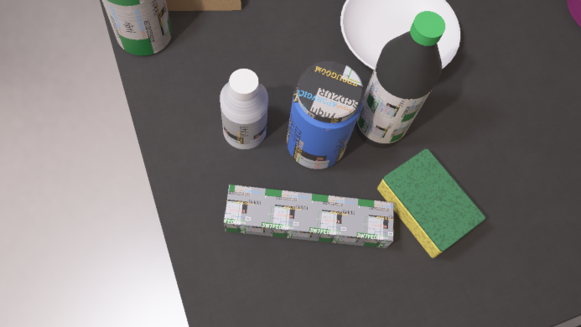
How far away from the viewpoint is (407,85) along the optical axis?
1.766 ft

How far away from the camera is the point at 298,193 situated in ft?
1.99

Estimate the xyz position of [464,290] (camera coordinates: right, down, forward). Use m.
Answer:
(0.197, 0.144, 0.613)

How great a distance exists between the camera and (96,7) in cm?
161.1

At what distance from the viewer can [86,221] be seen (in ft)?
4.48

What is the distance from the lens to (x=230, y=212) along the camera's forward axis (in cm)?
59.2

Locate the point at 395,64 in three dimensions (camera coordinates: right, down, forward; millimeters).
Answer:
(104, -98, 533)

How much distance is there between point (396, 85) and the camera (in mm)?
542

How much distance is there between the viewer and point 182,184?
638mm

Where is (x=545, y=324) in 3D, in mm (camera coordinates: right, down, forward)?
(286, 180, 604)

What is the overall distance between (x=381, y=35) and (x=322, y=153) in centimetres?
22.5

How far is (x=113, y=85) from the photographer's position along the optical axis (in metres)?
1.52

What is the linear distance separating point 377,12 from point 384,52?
8.79 inches

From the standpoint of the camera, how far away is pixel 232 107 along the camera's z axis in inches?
22.87
